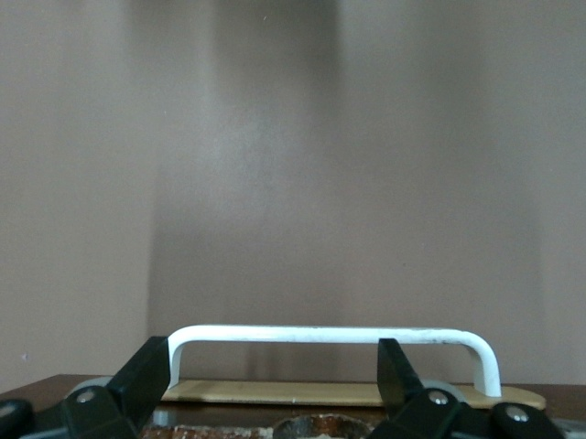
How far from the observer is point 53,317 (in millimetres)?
321

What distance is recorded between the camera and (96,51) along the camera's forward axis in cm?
34.5

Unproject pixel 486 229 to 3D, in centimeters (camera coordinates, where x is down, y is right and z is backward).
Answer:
(0.5, 17.2, -31.9)

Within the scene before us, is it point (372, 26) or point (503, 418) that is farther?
point (372, 26)

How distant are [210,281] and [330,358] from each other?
0.420ft

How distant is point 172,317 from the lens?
0.32 m

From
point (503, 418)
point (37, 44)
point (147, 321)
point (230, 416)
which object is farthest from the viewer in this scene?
point (37, 44)

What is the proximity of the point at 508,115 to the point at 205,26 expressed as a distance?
0.30 meters

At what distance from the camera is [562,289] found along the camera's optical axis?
311 millimetres

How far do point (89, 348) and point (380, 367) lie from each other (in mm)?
285

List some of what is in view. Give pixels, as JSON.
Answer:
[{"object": "white handle", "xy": [330, 337]}]

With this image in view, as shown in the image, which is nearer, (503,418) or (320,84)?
(503,418)

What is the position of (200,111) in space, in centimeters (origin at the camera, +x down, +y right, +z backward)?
(-10.7, -9.1, -33.7)

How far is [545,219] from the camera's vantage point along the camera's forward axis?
1.042 feet

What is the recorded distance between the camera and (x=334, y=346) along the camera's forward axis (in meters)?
0.31

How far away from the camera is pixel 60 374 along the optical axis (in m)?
0.29

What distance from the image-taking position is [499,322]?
310 mm

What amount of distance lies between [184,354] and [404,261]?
0.702ft
